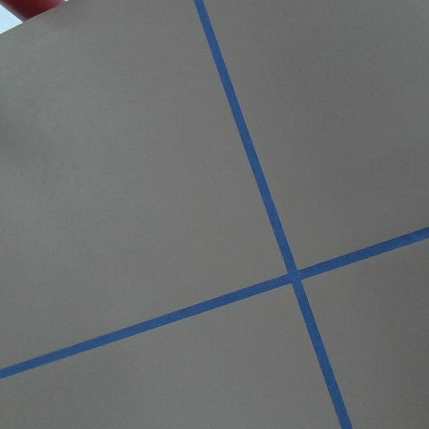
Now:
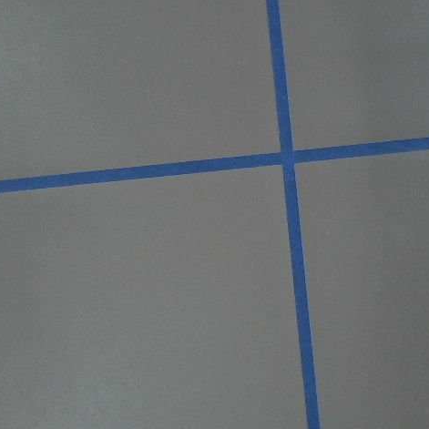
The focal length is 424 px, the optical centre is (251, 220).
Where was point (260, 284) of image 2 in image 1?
[297, 387]
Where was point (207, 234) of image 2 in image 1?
[245, 352]
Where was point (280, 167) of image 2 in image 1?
[290, 286]
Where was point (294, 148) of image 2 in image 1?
[298, 268]
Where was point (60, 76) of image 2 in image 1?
[114, 253]
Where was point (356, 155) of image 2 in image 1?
[350, 262]
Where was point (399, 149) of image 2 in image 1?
[385, 250]
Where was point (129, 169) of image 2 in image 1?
[176, 313]
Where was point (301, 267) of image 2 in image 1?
[328, 365]
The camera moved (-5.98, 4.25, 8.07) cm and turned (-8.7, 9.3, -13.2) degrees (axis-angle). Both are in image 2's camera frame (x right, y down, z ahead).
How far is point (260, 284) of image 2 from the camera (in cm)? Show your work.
Match in image 1: (297, 387)
Lens distortion: small
Without the rotation = (297, 387) rotated by (8.7, -9.3, 13.2) degrees = (197, 315)
Parallax in x = 197 - 260 = -63 px
Pixels from centre = 197 - 251 = -54 px
Depth = (focal length * move right - pixels from centre * move ahead) / parallax = (424 * (-5.98) - (-54) * 8.07) / (-63) = (-2535.52 - (-435.78)) / (-63) = -2099.74 / (-63) = 33.3 cm
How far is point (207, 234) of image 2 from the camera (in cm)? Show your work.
Match in image 1: (245, 352)
Lens distortion: small
Without the rotation = (245, 352) rotated by (8.7, -9.3, 13.2) degrees = (155, 274)
Parallax in x = 155 - 207 = -52 px
Pixels from centre = 155 - 251 = -96 px
Depth = (focal length * move right - pixels from centre * move ahead) / parallax = (424 * (-5.98) - (-96) * 8.07) / (-52) = (-2535.52 - (-774.72)) / (-52) = -1760.8 / (-52) = 33.9 cm
